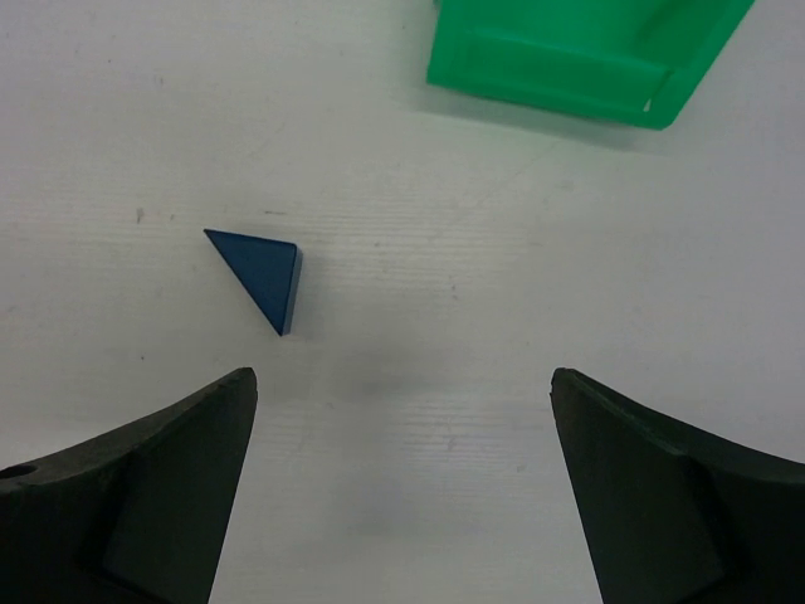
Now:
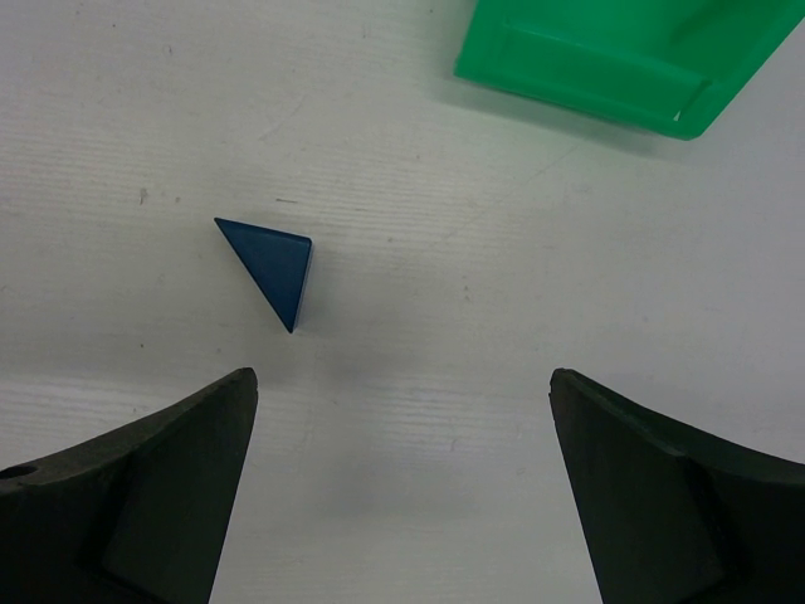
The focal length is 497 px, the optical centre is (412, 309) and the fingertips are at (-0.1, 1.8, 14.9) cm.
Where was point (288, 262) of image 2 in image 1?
[276, 267]
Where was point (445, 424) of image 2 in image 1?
[441, 423]
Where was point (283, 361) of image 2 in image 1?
[277, 367]
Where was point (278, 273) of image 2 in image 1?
[267, 279]
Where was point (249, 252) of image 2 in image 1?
[239, 260]
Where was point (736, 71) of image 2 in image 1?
[695, 59]
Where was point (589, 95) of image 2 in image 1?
[558, 93]
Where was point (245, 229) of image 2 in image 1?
[234, 238]
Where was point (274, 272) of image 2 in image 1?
[264, 278]
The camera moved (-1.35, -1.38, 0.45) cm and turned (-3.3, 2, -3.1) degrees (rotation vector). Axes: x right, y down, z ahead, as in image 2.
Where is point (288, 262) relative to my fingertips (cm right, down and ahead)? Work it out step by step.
In image 1: (276, 267)
Lens distortion: small
Corrected for the turn = (276, 267) rotated by (3.3, -2, 3.1) degrees = (259, 230)
Parallax in y = 230 - 262 = -32 px
Pixels from centre = 230 - 309 = -79 px
Depth = (focal length * move down - pixels from centre * move ahead) / parallax = (497 * (-1.38) - (-79) * 0.45) / (-32) = (-685.86 - (-35.55)) / (-32) = -650.31 / (-32) = 20.3 cm
Right of the camera = (x - centre x) * depth / focal length = (288 - 412) * 20.3 / 497 = -5.1 cm
Down from the camera = (y - centre y) * depth / focal length = (262 - 309) * 20.3 / 497 = -1.9 cm
From the fingertips = (right, down, depth) - fingertips = (-5.1, -1.9, 20.3) - (-0.1, 1.8, 14.9) = (-5.0, -3.7, 5.4) cm
Is that point where the fingertips would close? no
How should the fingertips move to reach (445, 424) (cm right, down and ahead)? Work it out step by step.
In image 1: (441, 423)
Lens distortion: small
Corrected for the turn = (441, 423) rotated by (3.3, -2, 3.1) degrees = (418, 394)
Parallax in y = 394 - 424 = -30 px
Pixels from centre = 394 - 309 = 85 px
Depth = (focal length * move down - pixels from centre * move ahead) / parallax = (497 * (-1.38) - 85 * 0.45) / (-30) = (-685.86 - 38.25) / (-30) = -724.11 / (-30) = 24.1 cm
Right of the camera = (x - centre x) * depth / focal length = (445 - 412) * 24.1 / 497 = 1.6 cm
Down from the camera = (y - centre y) * depth / focal length = (424 - 309) * 24.1 / 497 = 5.6 cm
From the fingertips = (right, down, depth) - fingertips = (1.6, 5.6, 24.1) - (-0.1, 1.8, 14.9) = (1.7, 3.8, 9.2) cm
Is that point where the fingertips would close? no
